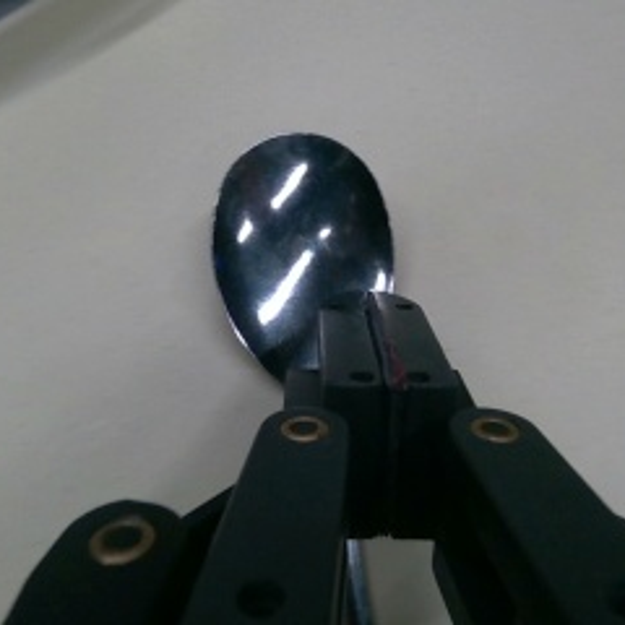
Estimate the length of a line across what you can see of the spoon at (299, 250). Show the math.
True span ≈ 3.2 cm
Opposite edges: (216, 279), (386, 222)
Apparent span = √((386 - 216)² + (279 - 222)²) = 179 px
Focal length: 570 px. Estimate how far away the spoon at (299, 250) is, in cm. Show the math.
Depth = focal length · true span / apparent span = 570 · 3.2 / 179 = 10.2 cm
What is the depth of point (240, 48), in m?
0.152
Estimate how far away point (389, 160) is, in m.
0.136
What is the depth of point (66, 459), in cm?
10.9
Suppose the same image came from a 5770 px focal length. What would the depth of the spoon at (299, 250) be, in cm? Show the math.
Depth = focal length · true span / apparent span = 5770 · 3.2 / 179 = 103.2 cm
